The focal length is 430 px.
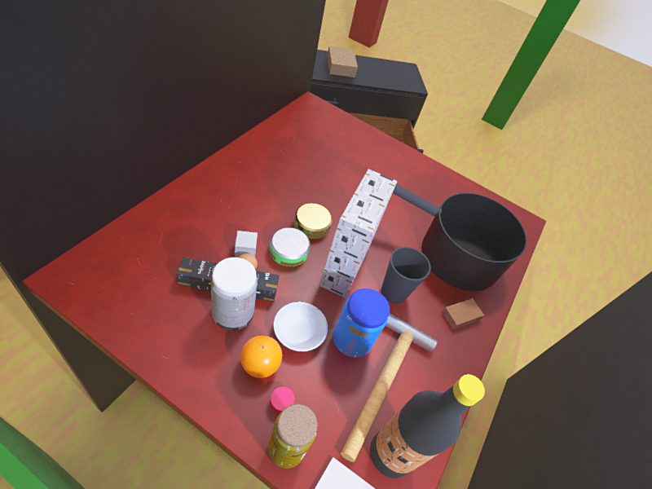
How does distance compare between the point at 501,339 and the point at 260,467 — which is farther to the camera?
the point at 501,339

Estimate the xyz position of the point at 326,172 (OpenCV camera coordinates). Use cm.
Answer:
(0.1, -18.9, 112.5)

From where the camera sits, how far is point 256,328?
81.3cm

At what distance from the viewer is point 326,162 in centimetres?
114.9

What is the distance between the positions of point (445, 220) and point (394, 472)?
0.598 metres

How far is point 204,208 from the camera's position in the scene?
0.973m

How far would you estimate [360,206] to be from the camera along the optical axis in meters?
0.763

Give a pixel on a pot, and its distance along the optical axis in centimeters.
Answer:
[473, 233], 107.7 centimeters

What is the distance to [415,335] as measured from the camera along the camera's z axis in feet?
2.751

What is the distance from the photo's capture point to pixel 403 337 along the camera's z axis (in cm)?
83.2

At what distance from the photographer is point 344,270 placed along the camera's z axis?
0.829 meters

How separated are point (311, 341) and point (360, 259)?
0.180 meters

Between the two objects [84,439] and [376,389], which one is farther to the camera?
[84,439]

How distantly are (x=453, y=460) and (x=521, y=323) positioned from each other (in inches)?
27.41

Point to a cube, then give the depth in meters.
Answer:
(245, 243), 0.880 meters

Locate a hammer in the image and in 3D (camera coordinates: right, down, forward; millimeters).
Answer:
(385, 382), at (105, 246, 765)

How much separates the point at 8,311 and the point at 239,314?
1.185 meters

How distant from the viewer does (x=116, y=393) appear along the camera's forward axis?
4.417 feet

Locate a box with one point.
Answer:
(356, 231)

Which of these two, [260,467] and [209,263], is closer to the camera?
[260,467]

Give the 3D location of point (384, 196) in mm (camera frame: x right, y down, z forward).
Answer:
(107, -88, 790)
